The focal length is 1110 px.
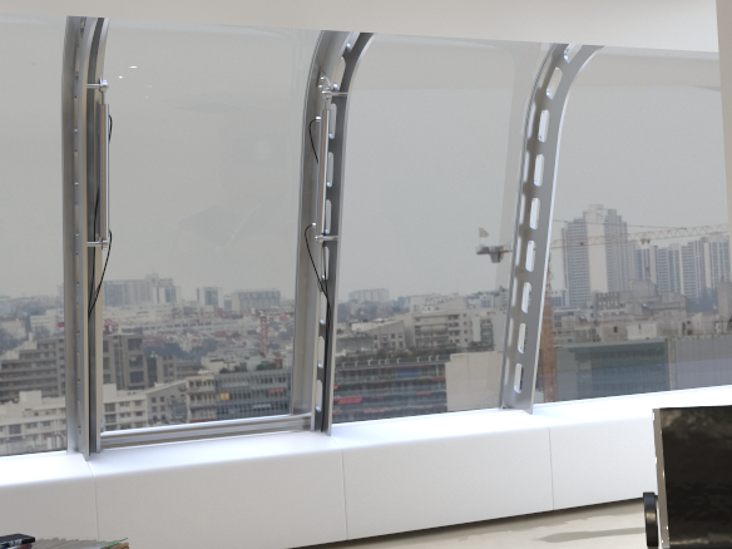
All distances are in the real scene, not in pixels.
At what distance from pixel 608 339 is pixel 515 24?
3.23 m

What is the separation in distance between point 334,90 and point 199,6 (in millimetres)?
1763

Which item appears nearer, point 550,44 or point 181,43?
point 181,43

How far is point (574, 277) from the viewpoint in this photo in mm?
8040

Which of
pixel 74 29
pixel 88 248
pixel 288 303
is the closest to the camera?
pixel 74 29

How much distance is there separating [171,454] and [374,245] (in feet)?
6.20

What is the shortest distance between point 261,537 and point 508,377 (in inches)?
88.9

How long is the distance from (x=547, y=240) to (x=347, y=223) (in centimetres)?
137

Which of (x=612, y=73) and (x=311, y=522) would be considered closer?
(x=311, y=522)

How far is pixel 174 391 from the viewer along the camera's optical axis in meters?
6.98

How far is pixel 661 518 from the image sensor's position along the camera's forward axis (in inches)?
185

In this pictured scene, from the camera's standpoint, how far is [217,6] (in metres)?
5.18

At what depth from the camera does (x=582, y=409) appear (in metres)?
7.95

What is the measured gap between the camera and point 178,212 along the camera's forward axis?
6744mm

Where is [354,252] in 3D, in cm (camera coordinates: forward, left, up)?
(728, 8, 14)

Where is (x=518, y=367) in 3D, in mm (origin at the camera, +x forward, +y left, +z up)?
(7928, -1090, -669)

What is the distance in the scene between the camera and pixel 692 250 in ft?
27.6

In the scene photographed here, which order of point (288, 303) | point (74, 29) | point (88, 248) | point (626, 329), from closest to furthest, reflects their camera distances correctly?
point (74, 29) → point (88, 248) → point (288, 303) → point (626, 329)

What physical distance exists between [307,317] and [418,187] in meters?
1.13

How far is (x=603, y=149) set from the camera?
25.9 feet

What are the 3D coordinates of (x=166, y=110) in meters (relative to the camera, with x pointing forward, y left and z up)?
(6.57, 1.17, 0.96)

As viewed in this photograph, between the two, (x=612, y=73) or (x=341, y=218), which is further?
(x=612, y=73)

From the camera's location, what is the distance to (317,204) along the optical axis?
22.3 ft
